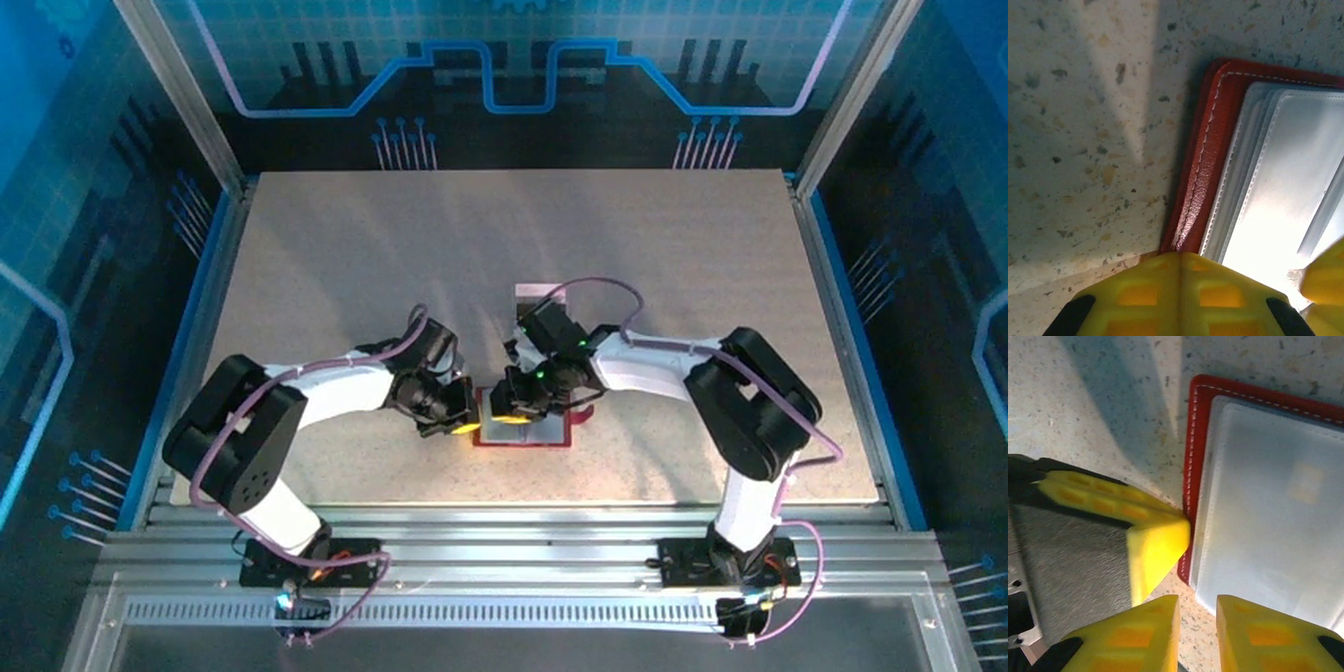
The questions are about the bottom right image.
Is the top pocket at (1284, 539) positioned to the left or right of the gripper in this frame? Answer: To grasp the top pocket at (1284, 539), the jaws have to slide right.
Is the yellowish square at (1308, 481) positioned to the left or right of the gripper in this frame? Answer: To grasp the yellowish square at (1308, 481), the jaws have to slide right.
What is the distance between the camera and the yellowish square at (1308, 481)? Answer: The camera is separated from the yellowish square at (1308, 481) by 75 mm.
